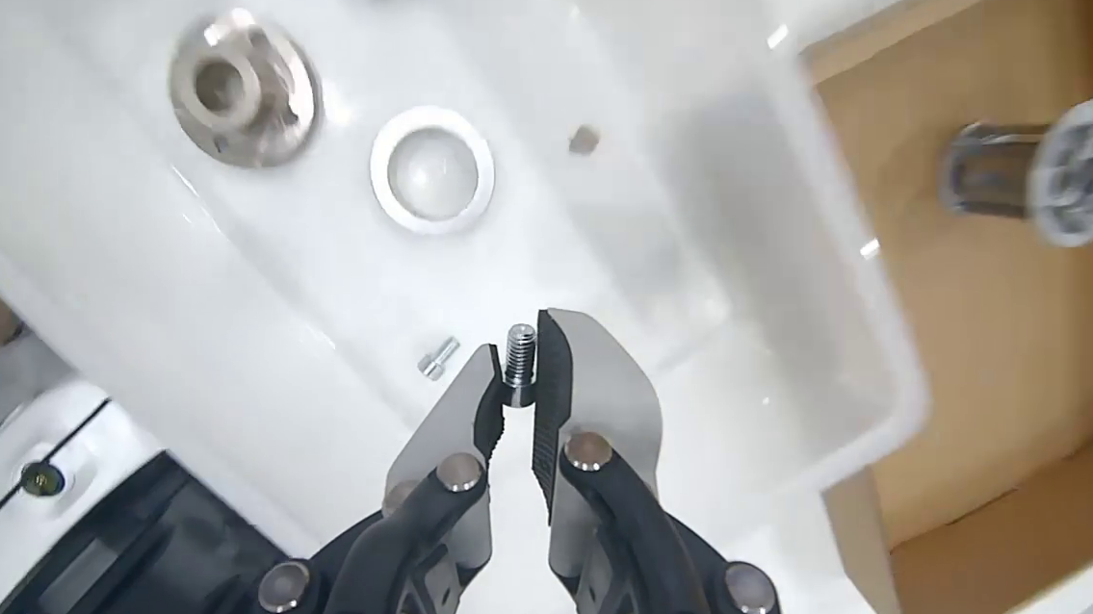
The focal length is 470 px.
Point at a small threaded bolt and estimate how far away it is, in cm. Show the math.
Position in the image: (517, 367)
Opposite edges: (515, 406), (522, 324)
Size in the image = √((522 - 515)² + (406 - 324)²) = 82 px
Actual size ≈ 2.0 cm
Depth = focal length · actual size / size in the image = 470 · 2.0 / 82 = 11.5 cm
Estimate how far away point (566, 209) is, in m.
0.22
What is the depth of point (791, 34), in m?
0.20
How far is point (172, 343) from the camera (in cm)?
22.3
